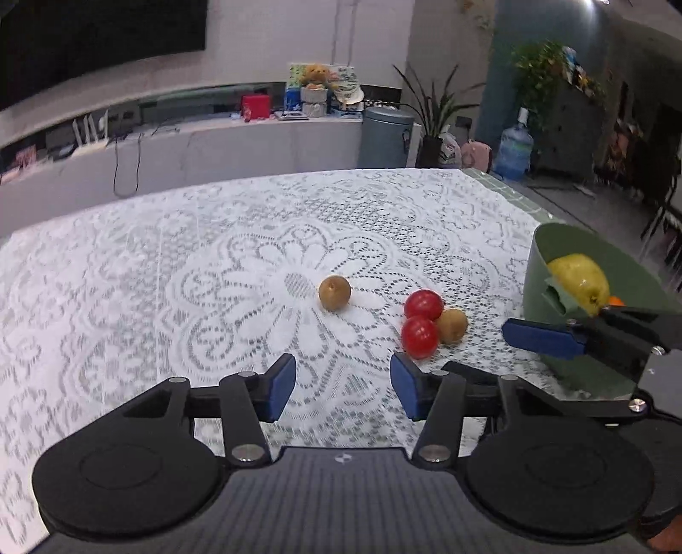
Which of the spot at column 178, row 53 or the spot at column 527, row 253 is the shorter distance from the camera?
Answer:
spot at column 527, row 253
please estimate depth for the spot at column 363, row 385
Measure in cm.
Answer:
21.0
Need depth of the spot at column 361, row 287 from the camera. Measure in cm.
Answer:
29.1
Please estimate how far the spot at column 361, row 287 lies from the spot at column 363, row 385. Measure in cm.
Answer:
10.5
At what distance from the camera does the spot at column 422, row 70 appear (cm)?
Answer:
166.0
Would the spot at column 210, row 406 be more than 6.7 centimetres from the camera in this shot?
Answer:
Yes
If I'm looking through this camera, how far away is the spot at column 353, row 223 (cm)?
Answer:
38.7
